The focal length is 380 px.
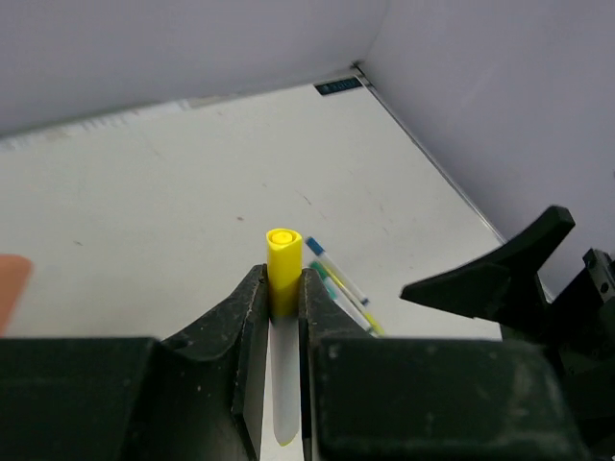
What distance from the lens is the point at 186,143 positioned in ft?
1.896

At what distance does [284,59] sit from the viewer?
69.3 cm

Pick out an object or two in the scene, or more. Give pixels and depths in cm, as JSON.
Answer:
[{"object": "yellow marker", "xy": [283, 254], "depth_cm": 12.4}]

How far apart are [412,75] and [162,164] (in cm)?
50.8

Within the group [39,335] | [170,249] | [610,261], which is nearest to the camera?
[610,261]

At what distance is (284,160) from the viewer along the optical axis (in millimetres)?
612

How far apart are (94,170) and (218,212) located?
0.583ft

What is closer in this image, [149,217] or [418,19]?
[149,217]

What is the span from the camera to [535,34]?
547 millimetres

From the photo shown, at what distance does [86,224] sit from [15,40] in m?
0.226

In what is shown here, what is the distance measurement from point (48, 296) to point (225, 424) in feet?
1.473

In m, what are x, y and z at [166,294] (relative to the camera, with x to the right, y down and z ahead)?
(-0.162, 0.073, 0.458)

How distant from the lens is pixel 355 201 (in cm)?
60.9

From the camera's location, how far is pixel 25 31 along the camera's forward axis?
433mm

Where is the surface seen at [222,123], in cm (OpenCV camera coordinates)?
(-12.7, -18.1, 61.7)

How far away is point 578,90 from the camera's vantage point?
53.1 centimetres

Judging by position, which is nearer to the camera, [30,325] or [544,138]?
[30,325]

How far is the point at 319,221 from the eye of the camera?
0.571 meters
